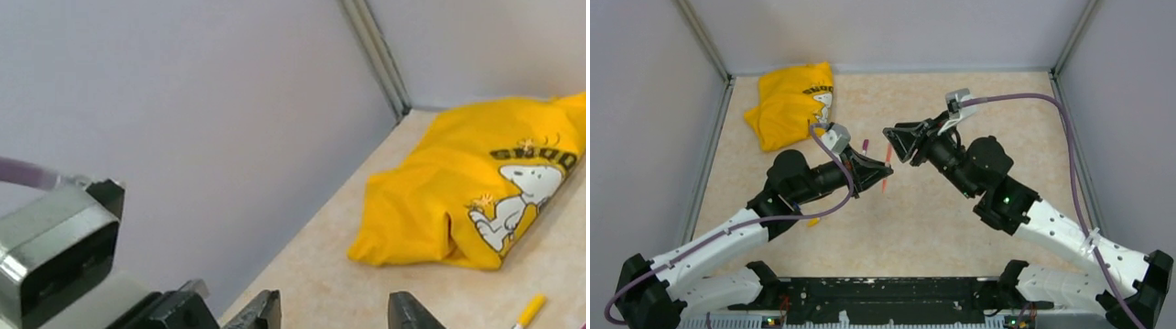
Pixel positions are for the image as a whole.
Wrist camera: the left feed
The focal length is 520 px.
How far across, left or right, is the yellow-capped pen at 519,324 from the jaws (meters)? Should be 0.181 m right.
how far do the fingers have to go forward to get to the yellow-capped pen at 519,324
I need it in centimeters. 18.7 cm along the approach axis.
